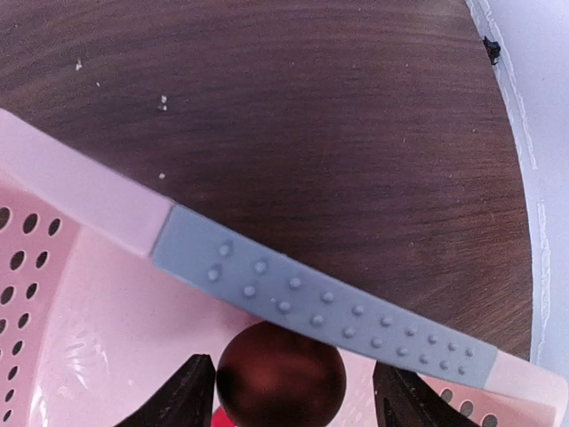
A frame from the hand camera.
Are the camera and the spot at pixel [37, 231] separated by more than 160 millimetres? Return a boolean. False
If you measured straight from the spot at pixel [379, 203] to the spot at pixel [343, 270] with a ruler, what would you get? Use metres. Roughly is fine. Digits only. 0.04
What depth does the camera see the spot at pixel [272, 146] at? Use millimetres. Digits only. 136
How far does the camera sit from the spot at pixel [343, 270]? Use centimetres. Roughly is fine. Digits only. 14
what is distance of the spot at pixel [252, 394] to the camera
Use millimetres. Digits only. 87
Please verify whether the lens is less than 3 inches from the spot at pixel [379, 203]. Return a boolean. False
